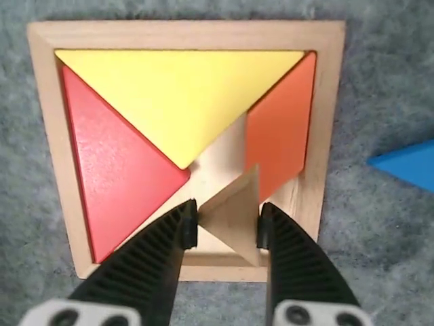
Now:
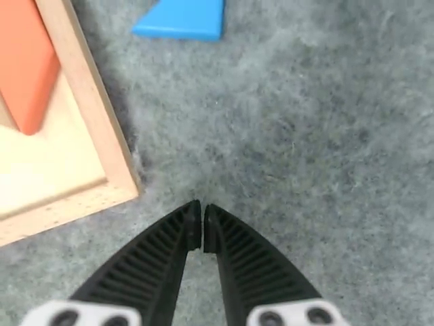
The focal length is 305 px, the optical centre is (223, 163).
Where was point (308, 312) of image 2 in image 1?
on the gripper
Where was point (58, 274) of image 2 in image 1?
[221, 297]
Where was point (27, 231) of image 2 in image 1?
[224, 275]
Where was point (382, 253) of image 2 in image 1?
out of view
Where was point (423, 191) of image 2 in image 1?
out of view
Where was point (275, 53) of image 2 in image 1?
out of view
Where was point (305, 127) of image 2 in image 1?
out of view
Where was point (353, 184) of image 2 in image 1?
out of view
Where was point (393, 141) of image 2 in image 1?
out of view
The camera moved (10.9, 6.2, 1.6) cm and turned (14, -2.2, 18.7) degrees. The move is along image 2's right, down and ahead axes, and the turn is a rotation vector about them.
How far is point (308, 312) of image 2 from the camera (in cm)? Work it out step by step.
Same point in image 1: it moves with the camera, so can't triangulate
Depth ~ 7.5 cm
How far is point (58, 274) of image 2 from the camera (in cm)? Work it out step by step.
Same point in image 1: (221, 297)
Lens distortion: small
Without the rotation = (221, 297) rotated by (-14, 2.2, -18.7) degrees = (296, 388)
Shift in x = 296 - 58 = 238 px
Pixels from centre = 296 - 223 = 73 px
Depth = (focal length * move right - pixels from centre * move ahead) / shift = (305 * 10.9 - 73 * 1.6) / 238 = (3324.5 - 116.8) / 238 = 3207.7 / 238 = 13.5 cm
